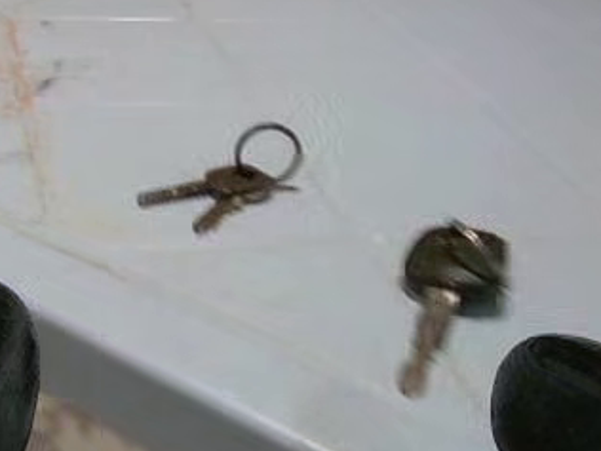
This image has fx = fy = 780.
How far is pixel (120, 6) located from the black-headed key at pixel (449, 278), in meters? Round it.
~0.30 meters

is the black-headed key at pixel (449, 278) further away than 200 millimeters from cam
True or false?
true

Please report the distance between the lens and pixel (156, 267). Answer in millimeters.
~268 millimeters

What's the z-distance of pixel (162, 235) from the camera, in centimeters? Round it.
~28 centimeters

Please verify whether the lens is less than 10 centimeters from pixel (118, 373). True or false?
false

